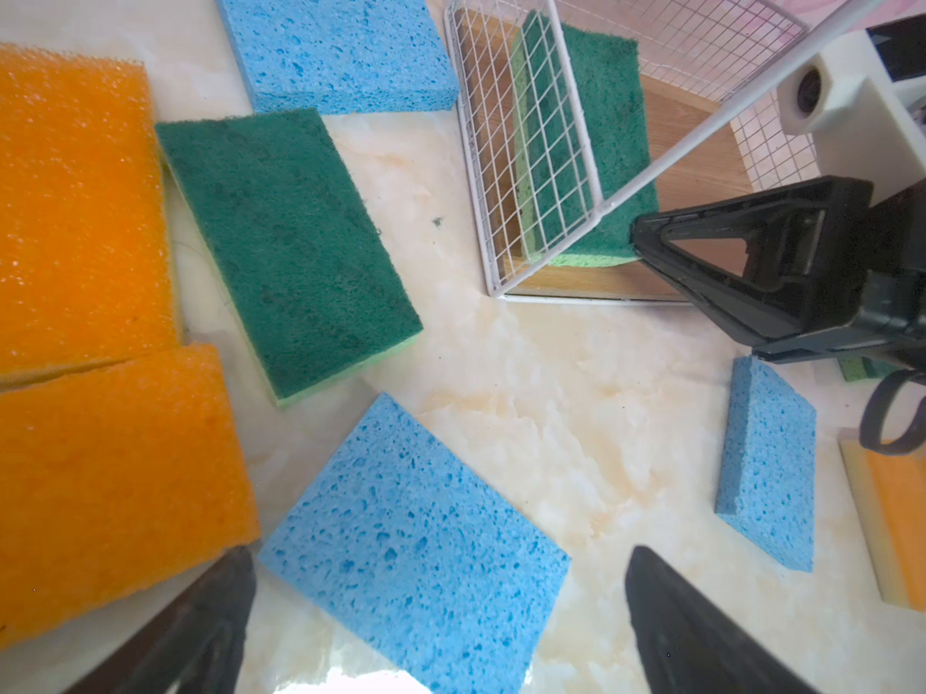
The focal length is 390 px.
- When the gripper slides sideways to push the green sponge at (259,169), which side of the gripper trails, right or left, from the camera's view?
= right
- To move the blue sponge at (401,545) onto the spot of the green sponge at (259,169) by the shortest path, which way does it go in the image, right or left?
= left
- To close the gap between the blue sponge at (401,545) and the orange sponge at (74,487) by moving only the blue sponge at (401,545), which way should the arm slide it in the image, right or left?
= left
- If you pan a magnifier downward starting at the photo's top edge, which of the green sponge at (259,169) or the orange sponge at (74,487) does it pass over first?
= the green sponge
